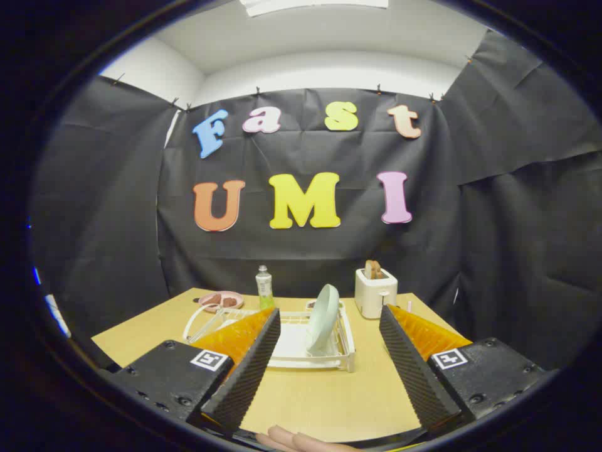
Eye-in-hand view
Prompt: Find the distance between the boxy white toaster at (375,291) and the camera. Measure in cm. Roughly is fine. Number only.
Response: 61

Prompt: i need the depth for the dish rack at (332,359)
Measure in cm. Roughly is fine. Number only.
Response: 35

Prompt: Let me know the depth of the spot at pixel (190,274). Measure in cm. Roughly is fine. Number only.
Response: 101

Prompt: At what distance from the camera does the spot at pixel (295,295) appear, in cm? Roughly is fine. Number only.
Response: 97

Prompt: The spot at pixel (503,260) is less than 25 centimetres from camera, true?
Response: Nope

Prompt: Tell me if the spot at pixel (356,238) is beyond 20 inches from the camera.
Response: Yep

